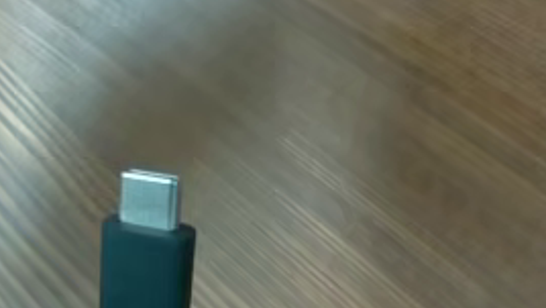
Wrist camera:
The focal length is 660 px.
Can you tell how far the surface at (29,113) is from the camera?
[A] 7.5 inches
[B] 12.8 inches
Answer:
[B] 12.8 inches
Tell me the distance from the viewpoint to the surface at (64,15).
[A] 13.5 inches
[B] 25.4 inches
Answer:
[A] 13.5 inches
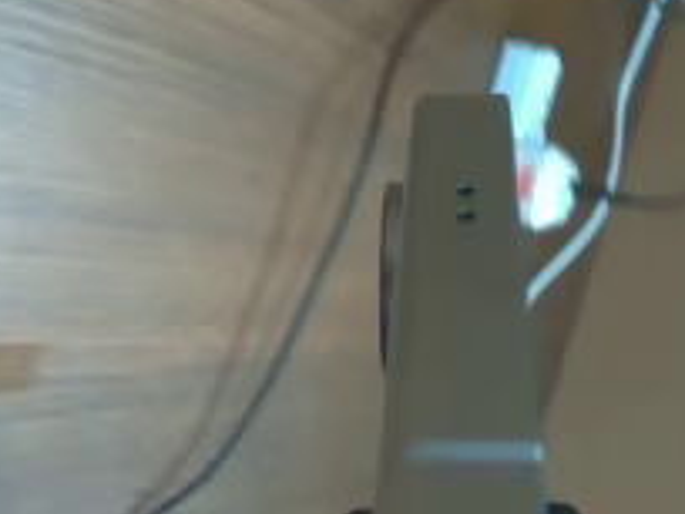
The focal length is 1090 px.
Can you tell how far the surface at (679,351) is from the camera?
[A] 39.5 inches
[B] 139.9 inches
[C] 74.3 inches
[D] 21.0 inches
Answer:
[A] 39.5 inches
Tell me the distance from the viewpoint to the surface at (324,371).
[A] 11.3 inches
[B] 5.8 inches
[C] 43.0 inches
[D] 22.1 inches
Answer:
[D] 22.1 inches
